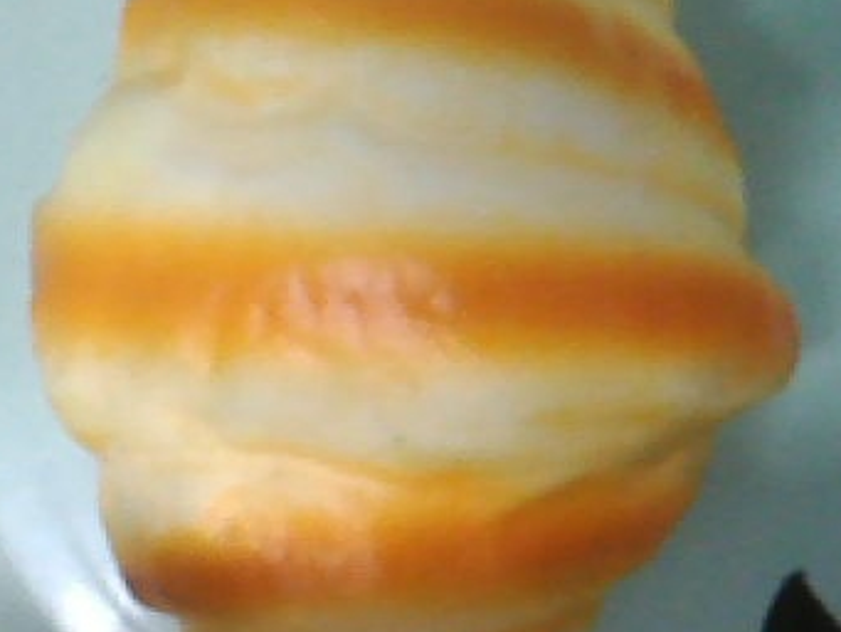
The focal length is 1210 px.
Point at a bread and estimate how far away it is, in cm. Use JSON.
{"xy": [408, 317], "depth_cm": 10.8}
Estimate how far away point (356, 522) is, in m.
0.116
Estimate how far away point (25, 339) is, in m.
0.160
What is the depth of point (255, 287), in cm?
11.2
